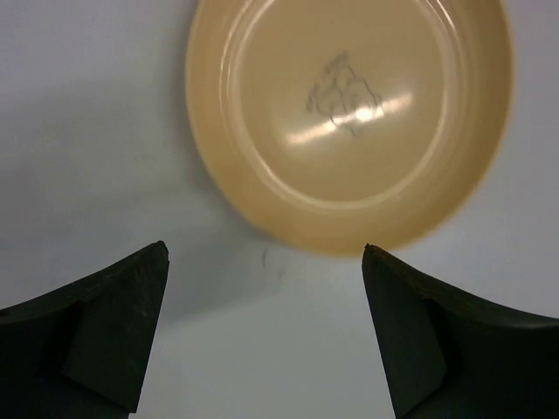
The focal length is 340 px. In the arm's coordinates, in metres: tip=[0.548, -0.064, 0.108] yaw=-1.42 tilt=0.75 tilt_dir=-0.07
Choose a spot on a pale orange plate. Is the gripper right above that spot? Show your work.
Pale orange plate: at (348, 118)
Spot straight below the gripper: (248, 221)
Error right in the image ≈ 0.066 m
Error up in the image ≈ 0.067 m
Image right, in the arm's axes = (cos(yaw), sin(yaw)) = (cos(-1.42), sin(-1.42)) = (0.150, -0.989)
Image up, in the arm's axes = (-sin(yaw), cos(yaw)) = (0.989, 0.150)
Move = error right · image right + error up · image up = 0.066 · (0.150, -0.989) + 0.067 · (0.989, 0.150) = (0.076, -0.055) m
New position = tip + move = (0.548, -0.064) + (0.076, -0.055) = (0.624, -0.119) m
Length of the move = √(0.076² + (-0.055)²) = 0.094 m
Lined up (within 0.02 m)? 0.094 ≥ 0.02, so no
